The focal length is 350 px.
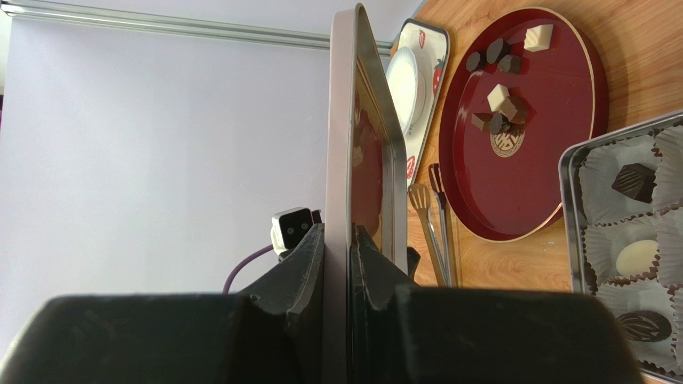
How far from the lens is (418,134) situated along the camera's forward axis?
743 mm

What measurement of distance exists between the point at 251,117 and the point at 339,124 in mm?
836

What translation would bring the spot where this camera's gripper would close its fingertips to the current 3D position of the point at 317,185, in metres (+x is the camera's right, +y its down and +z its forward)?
(-0.053, -0.032, 0.785)

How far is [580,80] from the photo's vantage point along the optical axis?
356mm

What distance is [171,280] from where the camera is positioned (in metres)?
0.844

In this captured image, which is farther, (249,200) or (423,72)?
(249,200)

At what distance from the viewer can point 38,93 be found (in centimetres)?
82.6

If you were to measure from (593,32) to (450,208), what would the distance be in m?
0.336

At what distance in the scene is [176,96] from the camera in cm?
88.5

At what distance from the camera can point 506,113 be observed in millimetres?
449

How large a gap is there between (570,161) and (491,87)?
226 millimetres

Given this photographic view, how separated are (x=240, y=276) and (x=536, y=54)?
0.772m

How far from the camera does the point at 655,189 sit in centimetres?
26.3

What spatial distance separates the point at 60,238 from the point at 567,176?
1.008 m

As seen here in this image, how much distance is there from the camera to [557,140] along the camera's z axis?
1.271 ft

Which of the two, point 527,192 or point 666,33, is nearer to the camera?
point 666,33

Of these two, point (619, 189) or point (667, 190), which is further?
point (619, 189)

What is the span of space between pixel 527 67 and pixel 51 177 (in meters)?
1.010

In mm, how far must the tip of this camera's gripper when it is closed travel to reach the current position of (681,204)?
267

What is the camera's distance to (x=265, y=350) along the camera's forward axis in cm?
3.8

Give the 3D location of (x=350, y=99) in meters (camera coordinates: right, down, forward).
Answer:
(0.005, -0.035, 0.131)

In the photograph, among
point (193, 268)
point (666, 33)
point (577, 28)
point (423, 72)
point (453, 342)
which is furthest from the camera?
point (193, 268)

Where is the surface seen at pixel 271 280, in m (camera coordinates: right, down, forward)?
(-0.016, 0.022, 0.084)

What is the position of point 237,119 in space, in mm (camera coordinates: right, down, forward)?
(-264, -188, 908)

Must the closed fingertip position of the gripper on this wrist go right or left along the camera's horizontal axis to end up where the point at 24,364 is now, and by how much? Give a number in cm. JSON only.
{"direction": "left", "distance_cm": 2.7}

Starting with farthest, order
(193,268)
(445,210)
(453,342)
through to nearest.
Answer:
(193,268) → (445,210) → (453,342)

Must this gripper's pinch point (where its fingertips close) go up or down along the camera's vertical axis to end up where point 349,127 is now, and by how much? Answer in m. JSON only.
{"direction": "up", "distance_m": 0.041}
